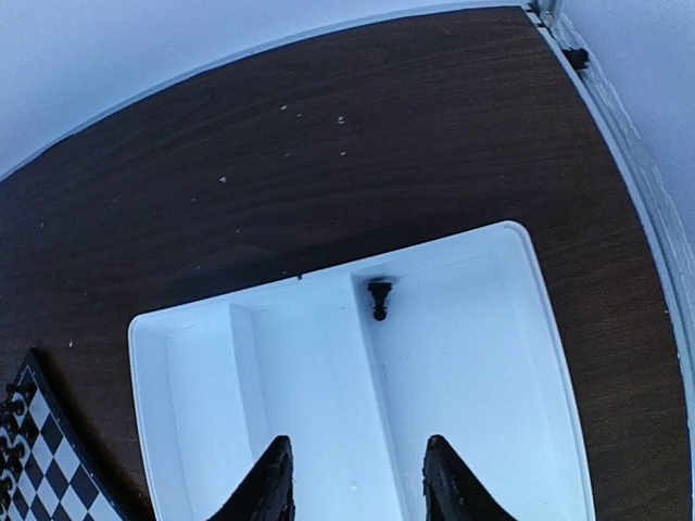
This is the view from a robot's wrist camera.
sideways offset of the white tray at <290, 357> from fingertips = 4.3 cm left.
forward gap from the gripper tips along the gripper's axis to the white tray at <290, 357> = 12.9 cm.
